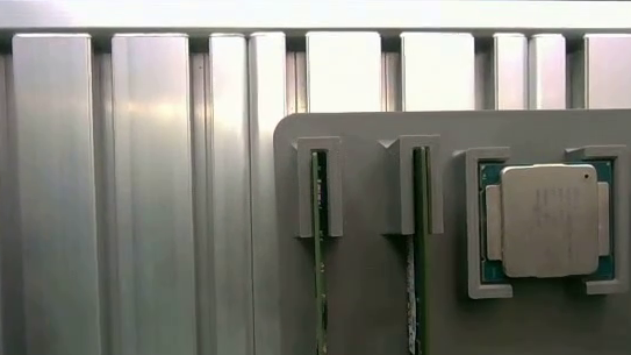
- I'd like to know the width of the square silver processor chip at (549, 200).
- 38 millimetres
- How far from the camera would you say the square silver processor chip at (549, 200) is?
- 174 millimetres
